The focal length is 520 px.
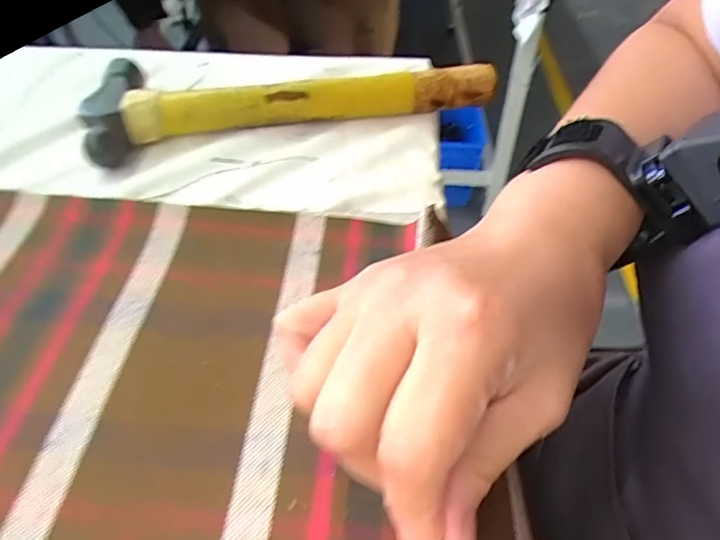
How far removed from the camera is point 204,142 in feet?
1.110

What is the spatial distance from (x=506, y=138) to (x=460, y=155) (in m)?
0.168

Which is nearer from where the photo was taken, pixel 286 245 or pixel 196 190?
pixel 286 245

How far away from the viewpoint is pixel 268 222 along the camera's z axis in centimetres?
26.7

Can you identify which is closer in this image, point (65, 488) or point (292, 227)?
point (65, 488)

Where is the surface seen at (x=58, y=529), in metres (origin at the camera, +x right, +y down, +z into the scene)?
(-0.098, 0.084, 0.170)

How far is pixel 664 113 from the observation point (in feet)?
0.892

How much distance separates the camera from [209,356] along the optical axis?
0.217m

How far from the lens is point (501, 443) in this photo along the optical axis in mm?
162

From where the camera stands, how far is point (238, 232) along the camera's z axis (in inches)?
10.28

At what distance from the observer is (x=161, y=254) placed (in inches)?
9.95

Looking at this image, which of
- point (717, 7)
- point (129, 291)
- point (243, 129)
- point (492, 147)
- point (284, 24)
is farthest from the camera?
point (284, 24)

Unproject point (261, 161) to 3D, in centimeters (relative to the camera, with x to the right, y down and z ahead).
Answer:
(-6.2, -6.8, 32.8)

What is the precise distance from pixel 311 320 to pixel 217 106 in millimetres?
199

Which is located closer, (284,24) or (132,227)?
(132,227)

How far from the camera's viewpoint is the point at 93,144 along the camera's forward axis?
1.019ft

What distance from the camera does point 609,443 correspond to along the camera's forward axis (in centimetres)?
25.9

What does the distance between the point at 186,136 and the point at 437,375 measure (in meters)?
0.269

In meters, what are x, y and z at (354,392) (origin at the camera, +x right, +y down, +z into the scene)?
(-0.001, 0.033, 0.140)

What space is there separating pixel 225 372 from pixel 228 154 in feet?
0.542

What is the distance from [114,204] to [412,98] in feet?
0.658

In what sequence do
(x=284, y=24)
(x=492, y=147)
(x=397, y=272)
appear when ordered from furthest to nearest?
1. (x=284, y=24)
2. (x=492, y=147)
3. (x=397, y=272)

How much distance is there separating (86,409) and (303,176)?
0.175m
